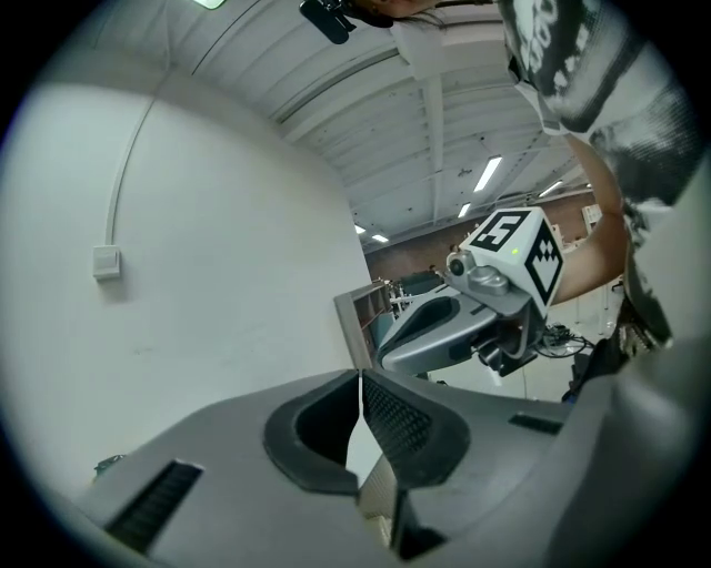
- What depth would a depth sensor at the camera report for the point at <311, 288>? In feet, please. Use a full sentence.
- From the lens, the point at <311, 288> is about 3.4 feet away.
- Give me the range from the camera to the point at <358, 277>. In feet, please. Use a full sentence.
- The distance between the lens and the point at <358, 277> is 5.7 feet.
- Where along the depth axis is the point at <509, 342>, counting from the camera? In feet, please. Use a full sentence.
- From the lens, the point at <509, 342> is about 0.4 feet away.
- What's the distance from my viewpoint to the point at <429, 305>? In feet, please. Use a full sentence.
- The camera's distance to the point at <429, 305> comes out to 0.5 feet.
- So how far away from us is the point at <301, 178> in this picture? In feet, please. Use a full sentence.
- Measured from the camera, the point at <301, 178> is 4.1 feet away.
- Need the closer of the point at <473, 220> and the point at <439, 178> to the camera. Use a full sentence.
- When the point at <473, 220> and the point at <439, 178> are compared by distance to the camera, the closer is the point at <439, 178>.
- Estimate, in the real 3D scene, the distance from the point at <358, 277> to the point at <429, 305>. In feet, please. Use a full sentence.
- Between the point at <358, 277> and the point at <429, 305>, the distance is 5.1 feet.
